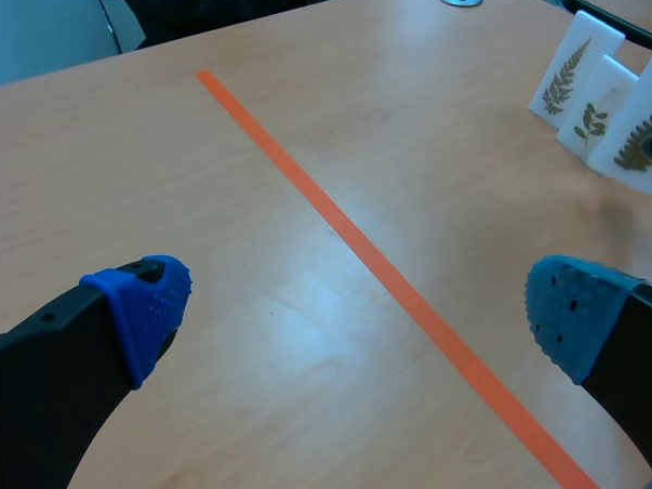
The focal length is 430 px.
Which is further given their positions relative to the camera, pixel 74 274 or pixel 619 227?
pixel 619 227

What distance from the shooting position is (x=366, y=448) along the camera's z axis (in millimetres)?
271

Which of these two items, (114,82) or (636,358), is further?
(114,82)

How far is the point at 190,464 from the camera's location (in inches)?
10.33

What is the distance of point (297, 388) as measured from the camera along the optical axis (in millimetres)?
294

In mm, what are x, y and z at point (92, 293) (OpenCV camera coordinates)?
(-45, 10, 82)

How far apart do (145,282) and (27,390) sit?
3.1cm

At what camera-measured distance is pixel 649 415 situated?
0.079 metres

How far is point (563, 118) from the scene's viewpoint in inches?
18.60

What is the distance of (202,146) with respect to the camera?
0.442 metres

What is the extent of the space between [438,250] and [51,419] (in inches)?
13.07

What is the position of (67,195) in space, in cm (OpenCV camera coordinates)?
(-24.3, -4.6, 39.8)

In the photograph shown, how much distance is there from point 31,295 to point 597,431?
0.427 m

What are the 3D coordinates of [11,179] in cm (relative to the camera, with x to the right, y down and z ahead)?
(-30.5, -6.3, 40.9)

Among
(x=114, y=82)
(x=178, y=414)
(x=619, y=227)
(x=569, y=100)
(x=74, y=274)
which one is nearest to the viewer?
(x=178, y=414)

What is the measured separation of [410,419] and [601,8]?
78.0 centimetres

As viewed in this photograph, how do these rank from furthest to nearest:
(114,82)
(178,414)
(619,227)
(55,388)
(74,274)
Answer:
(114,82) → (619,227) → (74,274) → (178,414) → (55,388)

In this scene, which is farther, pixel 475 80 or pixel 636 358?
pixel 475 80

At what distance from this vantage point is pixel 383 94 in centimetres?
50.4

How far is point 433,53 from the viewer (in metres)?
0.563

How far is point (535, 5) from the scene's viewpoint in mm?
651

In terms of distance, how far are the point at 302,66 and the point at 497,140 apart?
0.253 m

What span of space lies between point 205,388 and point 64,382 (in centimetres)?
23.5
